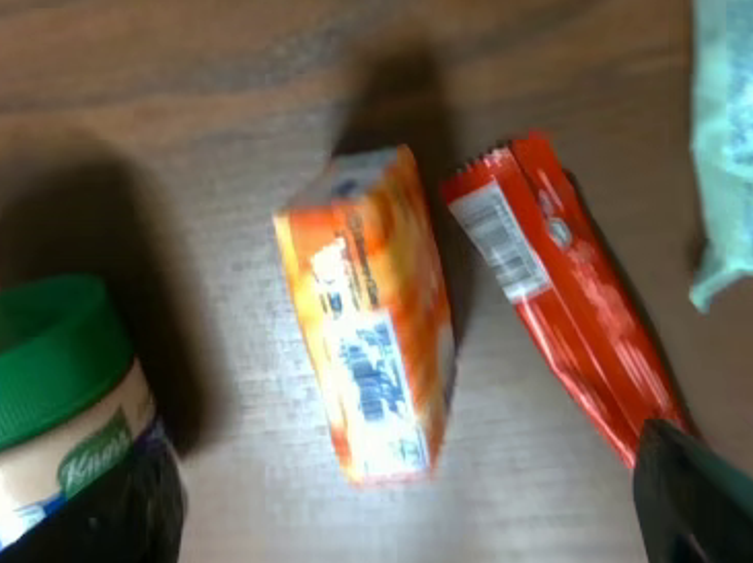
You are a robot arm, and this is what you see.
Image vertical correction to aim the gripper at the orange box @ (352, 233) = Up
fingertips to the slim red stick packet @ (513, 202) = 4.4 inches
remaining stroke from fingertips to the orange box = 2.4 inches
